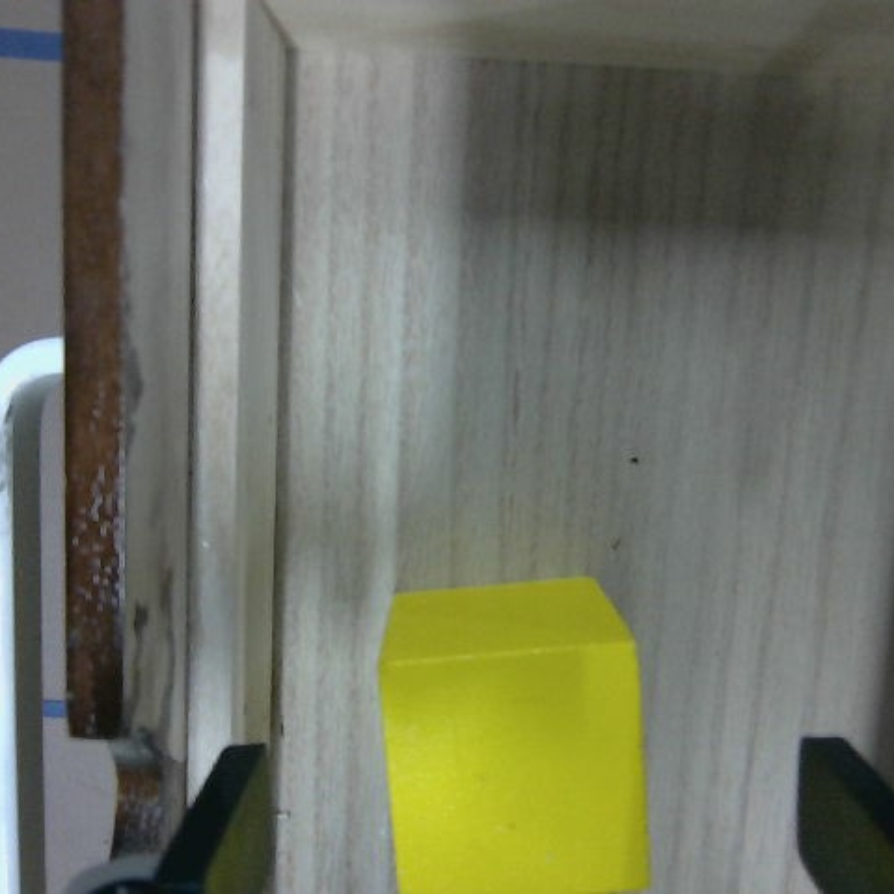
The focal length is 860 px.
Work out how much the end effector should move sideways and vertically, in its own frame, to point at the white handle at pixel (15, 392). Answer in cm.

left 10.0cm; up 6.7cm

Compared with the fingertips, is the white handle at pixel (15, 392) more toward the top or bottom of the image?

top

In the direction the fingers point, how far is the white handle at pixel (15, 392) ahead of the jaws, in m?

about 0.017m

